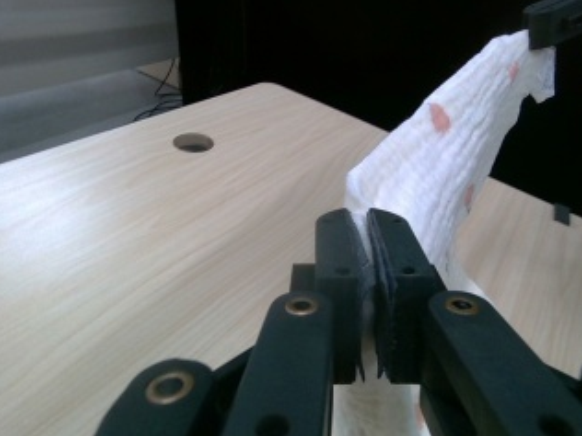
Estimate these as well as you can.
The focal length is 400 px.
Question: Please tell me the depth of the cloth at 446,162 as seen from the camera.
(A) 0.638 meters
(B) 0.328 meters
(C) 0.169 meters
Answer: C

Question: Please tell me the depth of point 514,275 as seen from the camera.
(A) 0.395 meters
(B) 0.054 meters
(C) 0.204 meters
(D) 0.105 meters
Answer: A

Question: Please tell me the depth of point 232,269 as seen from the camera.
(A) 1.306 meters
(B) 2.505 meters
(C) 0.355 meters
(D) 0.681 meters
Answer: C

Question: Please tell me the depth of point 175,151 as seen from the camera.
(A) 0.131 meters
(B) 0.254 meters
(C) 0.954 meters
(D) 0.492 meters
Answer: D

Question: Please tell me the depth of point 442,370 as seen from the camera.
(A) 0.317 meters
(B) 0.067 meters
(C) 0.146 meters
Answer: B

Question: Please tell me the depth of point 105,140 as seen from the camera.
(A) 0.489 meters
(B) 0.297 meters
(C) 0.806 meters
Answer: A

